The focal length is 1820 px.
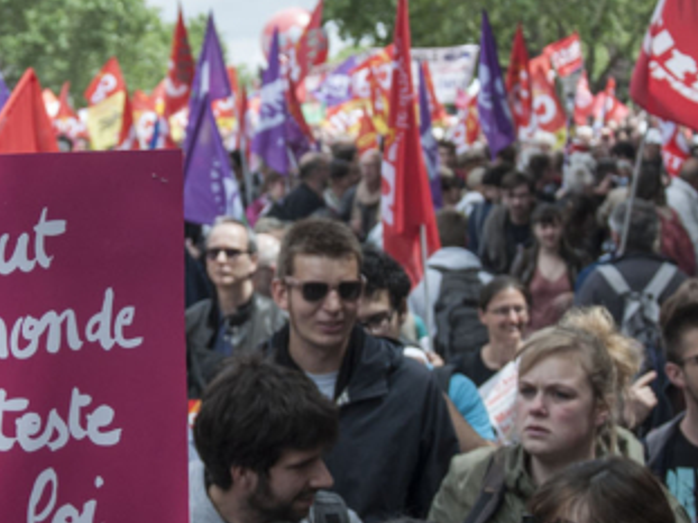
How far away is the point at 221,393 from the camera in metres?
3.81

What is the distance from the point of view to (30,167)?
8.27 ft

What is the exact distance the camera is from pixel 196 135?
12.5 metres

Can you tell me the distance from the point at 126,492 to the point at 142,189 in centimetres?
44

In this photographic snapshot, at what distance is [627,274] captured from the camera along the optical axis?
25.7 feet

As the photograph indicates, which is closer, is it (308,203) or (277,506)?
(277,506)

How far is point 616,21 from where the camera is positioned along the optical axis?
143ft

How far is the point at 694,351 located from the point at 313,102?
26975mm

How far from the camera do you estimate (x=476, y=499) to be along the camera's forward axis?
14.9ft

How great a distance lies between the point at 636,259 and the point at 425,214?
1.10m

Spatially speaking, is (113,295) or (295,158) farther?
(295,158)

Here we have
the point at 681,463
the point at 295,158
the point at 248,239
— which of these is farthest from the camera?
the point at 295,158

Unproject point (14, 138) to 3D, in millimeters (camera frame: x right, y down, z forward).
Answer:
(-1484, -549, 8010)

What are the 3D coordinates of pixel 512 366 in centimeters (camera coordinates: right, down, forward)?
(52, 34, 591)

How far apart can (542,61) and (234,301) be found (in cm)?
1703

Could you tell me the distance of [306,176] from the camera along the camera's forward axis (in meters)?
12.8

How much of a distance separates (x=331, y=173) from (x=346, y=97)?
13903mm

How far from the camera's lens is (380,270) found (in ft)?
21.3

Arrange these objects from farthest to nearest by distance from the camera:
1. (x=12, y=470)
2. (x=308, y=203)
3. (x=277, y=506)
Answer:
(x=308, y=203) → (x=277, y=506) → (x=12, y=470)

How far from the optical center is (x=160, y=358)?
264 cm

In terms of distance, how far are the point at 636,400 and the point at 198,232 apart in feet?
27.9

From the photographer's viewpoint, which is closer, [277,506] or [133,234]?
[133,234]

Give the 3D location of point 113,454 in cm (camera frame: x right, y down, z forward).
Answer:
(-33, 28, 258)
